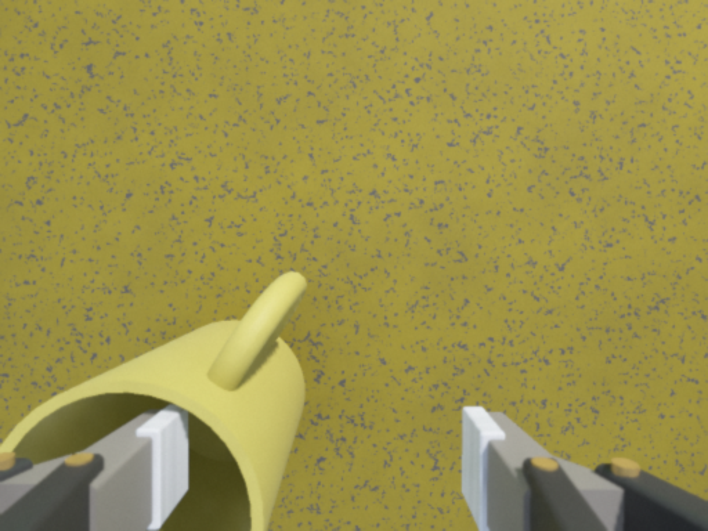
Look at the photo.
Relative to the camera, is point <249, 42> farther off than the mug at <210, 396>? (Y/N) Y
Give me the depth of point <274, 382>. Point <274, 382> sits about 16.4 centimetres away.
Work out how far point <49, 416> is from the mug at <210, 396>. Just about 4.2 centimetres.
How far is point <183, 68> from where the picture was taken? 21.3 centimetres.
